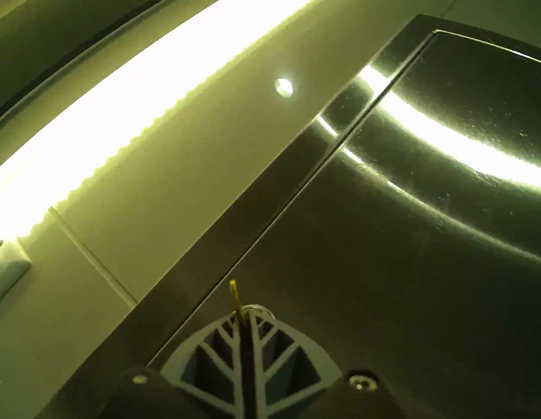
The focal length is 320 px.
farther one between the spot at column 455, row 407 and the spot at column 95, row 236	the spot at column 95, row 236
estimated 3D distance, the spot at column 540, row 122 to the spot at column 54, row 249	29.5 centimeters
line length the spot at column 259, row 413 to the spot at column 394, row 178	12.3 centimeters
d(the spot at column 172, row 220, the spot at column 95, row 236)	5.2 centimeters
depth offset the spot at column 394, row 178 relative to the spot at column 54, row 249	-3.0 centimeters
